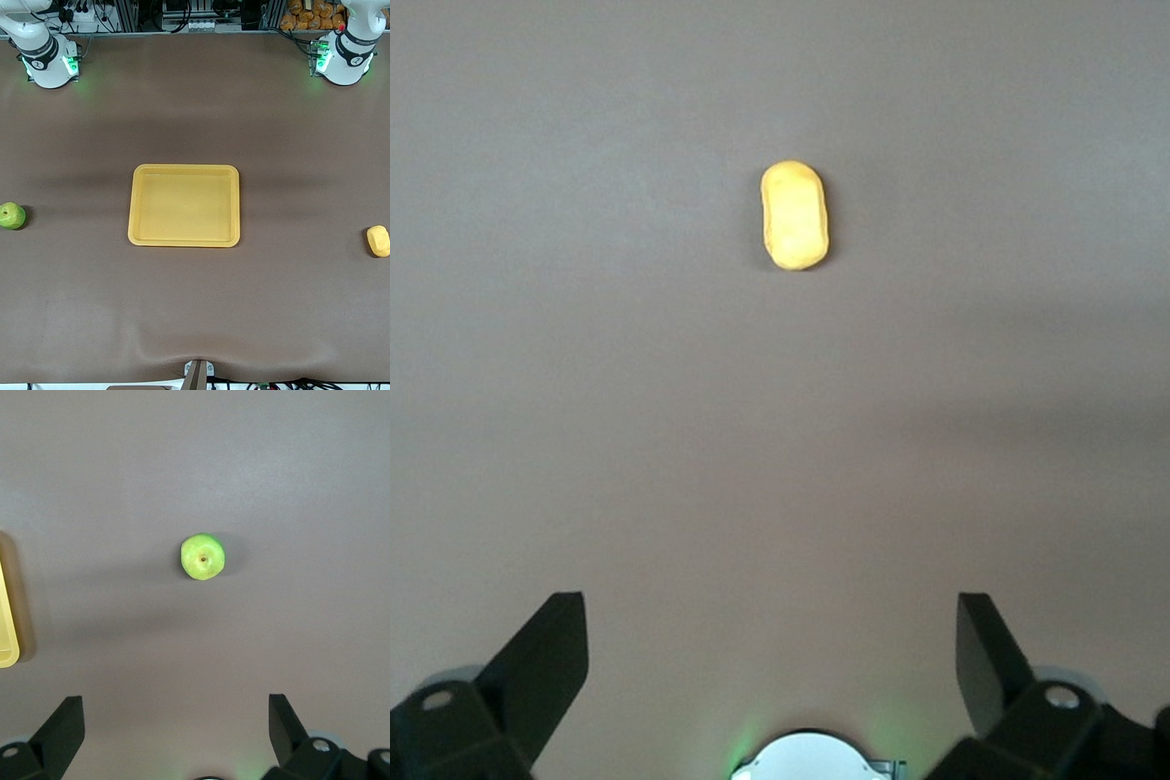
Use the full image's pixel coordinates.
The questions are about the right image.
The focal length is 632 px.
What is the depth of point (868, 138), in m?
0.562
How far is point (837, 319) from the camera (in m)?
0.602
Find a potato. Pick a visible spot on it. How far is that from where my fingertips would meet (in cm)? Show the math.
Where the fingertips would meet: pixel (773, 635), depth: about 16.4 cm
Potato: pixel (793, 215), depth: about 52.4 cm
Ahead = object depth - fingertip depth = 52.4 - 16.4 = 36.0 cm
Right of the fingertips: about -0.5 cm
Down from the fingertips: about -21.3 cm
Straight-line distance = sqrt(ahead^2 + right^2 + down^2) = sqrt(36.0^2 + (-0.5)^2 + (-21.3)^2) = 41.8 cm
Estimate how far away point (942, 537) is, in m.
0.645
